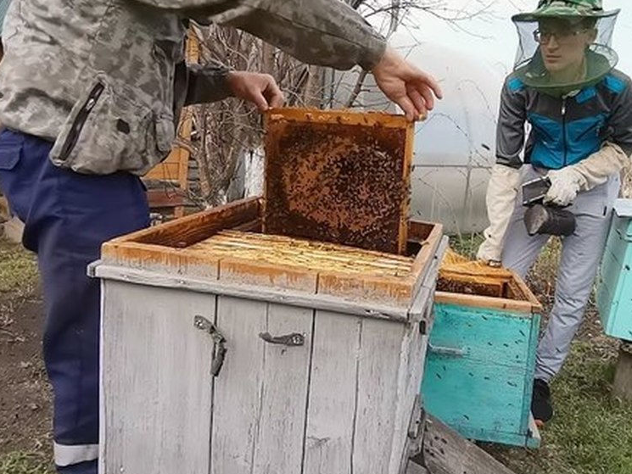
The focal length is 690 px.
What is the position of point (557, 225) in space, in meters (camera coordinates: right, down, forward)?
(1.05, -0.05, 2.90)

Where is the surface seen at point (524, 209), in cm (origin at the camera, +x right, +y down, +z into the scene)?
(97, -13, 312)

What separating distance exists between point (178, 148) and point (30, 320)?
7.27 ft

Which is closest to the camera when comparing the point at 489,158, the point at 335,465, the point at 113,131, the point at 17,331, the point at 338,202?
the point at 335,465

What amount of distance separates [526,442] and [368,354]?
1368mm

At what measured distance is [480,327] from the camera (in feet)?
7.64

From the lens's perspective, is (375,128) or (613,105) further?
(613,105)

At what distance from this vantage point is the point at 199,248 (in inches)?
63.9

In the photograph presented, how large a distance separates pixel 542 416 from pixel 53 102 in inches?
91.2

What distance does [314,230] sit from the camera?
1.96 metres

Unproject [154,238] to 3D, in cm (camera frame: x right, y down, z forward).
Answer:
(-36, 0, 160)

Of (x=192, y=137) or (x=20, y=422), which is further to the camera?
(x=192, y=137)

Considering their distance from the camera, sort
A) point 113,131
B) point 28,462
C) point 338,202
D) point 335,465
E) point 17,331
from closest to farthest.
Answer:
1. point 335,465
2. point 113,131
3. point 338,202
4. point 28,462
5. point 17,331

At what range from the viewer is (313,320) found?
1322 millimetres

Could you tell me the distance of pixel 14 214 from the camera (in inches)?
74.0

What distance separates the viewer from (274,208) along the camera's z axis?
1.99 meters

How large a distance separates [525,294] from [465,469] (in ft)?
2.35

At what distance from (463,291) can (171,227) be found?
1410mm

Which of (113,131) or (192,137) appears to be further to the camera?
(192,137)

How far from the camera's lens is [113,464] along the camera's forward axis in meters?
1.54

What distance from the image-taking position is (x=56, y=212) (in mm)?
1666

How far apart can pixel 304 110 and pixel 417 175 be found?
452cm

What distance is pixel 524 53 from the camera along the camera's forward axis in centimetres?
305
